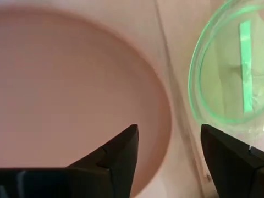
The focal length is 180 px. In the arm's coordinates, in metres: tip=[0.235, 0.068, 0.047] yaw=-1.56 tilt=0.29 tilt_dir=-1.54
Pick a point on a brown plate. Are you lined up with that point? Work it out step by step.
Brown plate: at (63, 88)
Spot straight below the gripper: (149, 100)
Gap right in the image ≈ -0.068 m
Gap up in the image ≈ 0.018 m
Image right, in the arm's axes = (cos(yaw), sin(yaw)) = (cos(-1.56), sin(-1.56)) = (0.011, -1.000)
Image up, in the arm's axes = (-sin(yaw), cos(yaw)) = (1.000, 0.011)
Move = gap right × image right + gap up × image up = -0.068 × (0.011, -1.000) + 0.018 × (1.000, 0.011) = (0.017, 0.068) m
Target = tip + move = (0.235, 0.068) + (0.017, 0.068) = (0.252, 0.136) m
Length of the move = √(0.017² + 0.068²) = 0.070 m
Lined up (within 0.02 m)? 0.070 ≥ 0.02, so no
